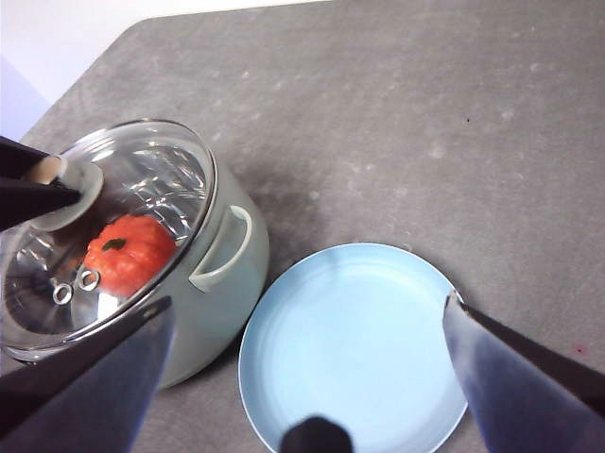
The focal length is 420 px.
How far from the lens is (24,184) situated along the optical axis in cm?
29.9

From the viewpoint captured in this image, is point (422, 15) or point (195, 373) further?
point (422, 15)

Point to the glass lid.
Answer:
(143, 180)

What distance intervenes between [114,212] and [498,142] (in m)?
0.418

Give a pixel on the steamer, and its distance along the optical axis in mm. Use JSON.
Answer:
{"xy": [213, 302], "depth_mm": 347}

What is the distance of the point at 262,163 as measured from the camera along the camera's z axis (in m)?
0.555

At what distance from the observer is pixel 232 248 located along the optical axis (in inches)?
13.86

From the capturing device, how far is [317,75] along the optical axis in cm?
62.9

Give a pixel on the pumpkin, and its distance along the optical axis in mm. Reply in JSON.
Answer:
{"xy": [128, 253], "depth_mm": 377}

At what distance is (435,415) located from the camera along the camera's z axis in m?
0.322

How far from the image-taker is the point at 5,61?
1222mm

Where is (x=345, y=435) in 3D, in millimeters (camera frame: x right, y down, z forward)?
(28, 166, 336)

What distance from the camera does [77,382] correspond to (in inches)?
3.28

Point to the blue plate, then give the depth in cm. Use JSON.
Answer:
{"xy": [350, 341], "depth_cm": 38.0}

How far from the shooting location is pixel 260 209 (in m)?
0.509

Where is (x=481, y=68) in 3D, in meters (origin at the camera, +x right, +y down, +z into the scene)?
(0.211, -0.194, 0.528)

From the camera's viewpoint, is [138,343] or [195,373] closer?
[138,343]

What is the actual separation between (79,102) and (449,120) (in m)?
0.698

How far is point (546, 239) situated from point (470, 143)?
0.139m

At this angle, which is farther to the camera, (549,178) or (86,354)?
(549,178)

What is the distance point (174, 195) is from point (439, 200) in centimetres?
28.5
